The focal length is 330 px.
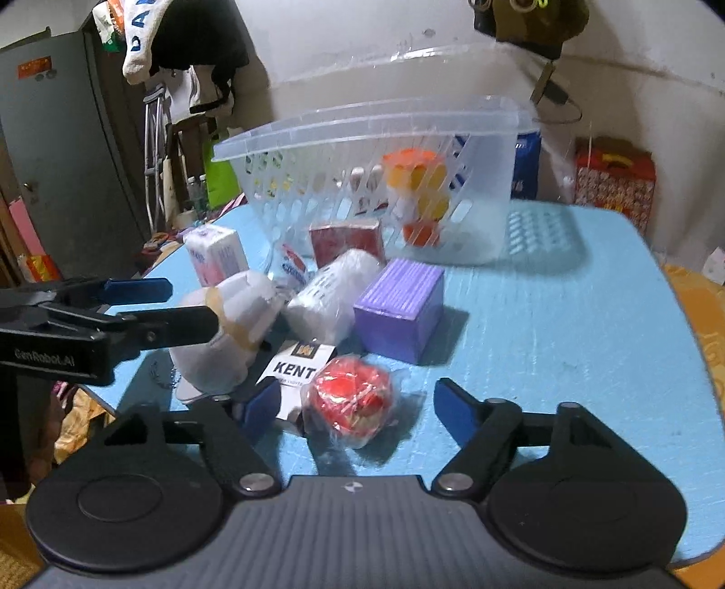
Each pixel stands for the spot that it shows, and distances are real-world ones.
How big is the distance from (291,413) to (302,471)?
0.031 m

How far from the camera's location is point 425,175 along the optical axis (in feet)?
0.749

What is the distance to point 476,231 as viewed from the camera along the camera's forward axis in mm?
247

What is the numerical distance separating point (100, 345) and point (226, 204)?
113.3cm

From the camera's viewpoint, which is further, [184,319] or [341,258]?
[341,258]

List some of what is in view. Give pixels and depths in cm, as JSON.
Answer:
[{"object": "red wrapped ball", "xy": [351, 399], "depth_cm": 12.8}, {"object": "basket", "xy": [363, 132], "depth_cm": 21.0}, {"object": "KENT pack", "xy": [297, 365], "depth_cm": 19.1}]

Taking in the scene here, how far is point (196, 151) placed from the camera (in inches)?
50.96

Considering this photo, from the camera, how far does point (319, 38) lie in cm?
86.0

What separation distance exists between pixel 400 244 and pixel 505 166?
10.7 cm

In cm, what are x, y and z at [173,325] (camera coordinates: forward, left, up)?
(13.8, 8.4, -1.1)

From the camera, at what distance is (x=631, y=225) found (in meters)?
0.283

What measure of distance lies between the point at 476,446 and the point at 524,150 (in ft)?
2.838

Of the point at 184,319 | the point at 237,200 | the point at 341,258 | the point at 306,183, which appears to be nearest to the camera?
the point at 184,319

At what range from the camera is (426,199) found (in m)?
0.242

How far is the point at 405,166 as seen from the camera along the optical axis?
0.228 metres

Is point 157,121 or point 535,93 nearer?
point 535,93

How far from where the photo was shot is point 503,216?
0.242 meters

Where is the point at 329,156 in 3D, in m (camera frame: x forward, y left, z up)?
(0.240, 0.021, 0.109)
